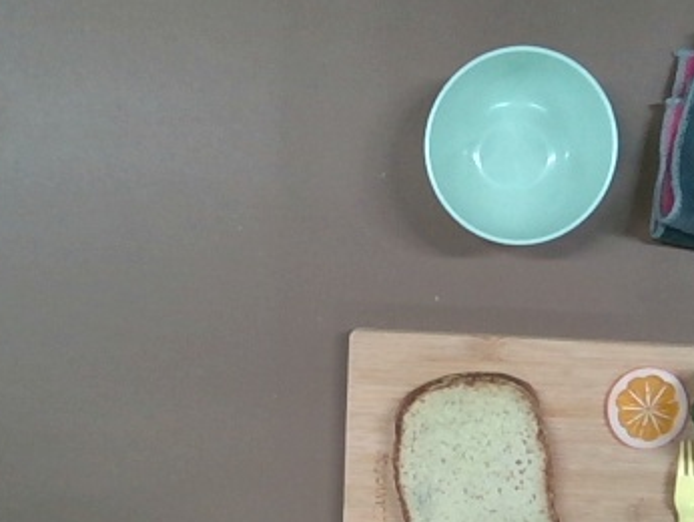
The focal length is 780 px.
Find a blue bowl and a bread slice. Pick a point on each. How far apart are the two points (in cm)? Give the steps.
Blue bowl: pixel (520, 139), depth ≈ 52.1 cm
Bread slice: pixel (470, 454), depth ≈ 55.5 cm
Difference in the image plane ≈ 21.7 cm
Depth difference = 55.5 - 52.1 = 3.4 cm
Total distance = √(difference in the image plane² + depth difference²) = √(21.7² + 3.4²) = 22.0 cm
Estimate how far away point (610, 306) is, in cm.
55.1
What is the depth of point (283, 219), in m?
0.544
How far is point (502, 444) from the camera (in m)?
0.554
